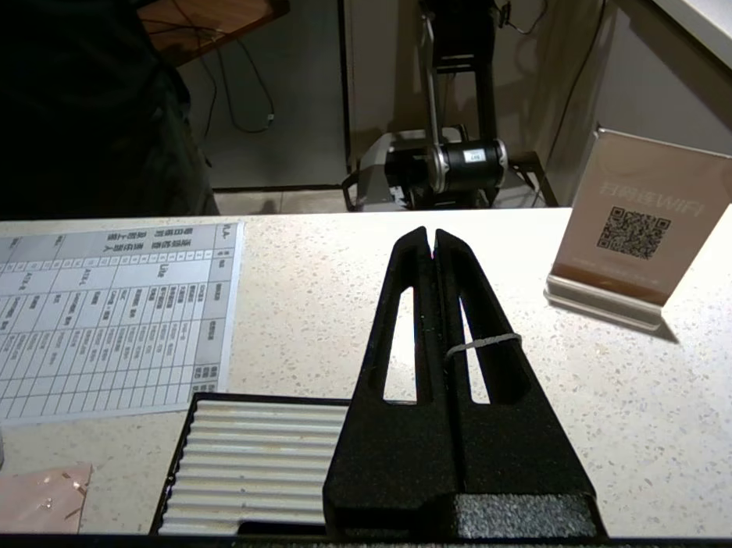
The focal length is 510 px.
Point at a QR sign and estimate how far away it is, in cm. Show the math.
Pixel: (634, 230)
Endpoints: (605, 225), (661, 240)
Span in the image = √((661 − 605)² + (240 − 225)²) = 58 px
Physical span ≈ 4.4 cm
Depth = focal length × physical span / span in the image = 510 × 4.4 / 58 = 38.7 cm
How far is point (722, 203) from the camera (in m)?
0.359
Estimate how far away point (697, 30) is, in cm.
93.9
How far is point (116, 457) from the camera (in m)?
0.349
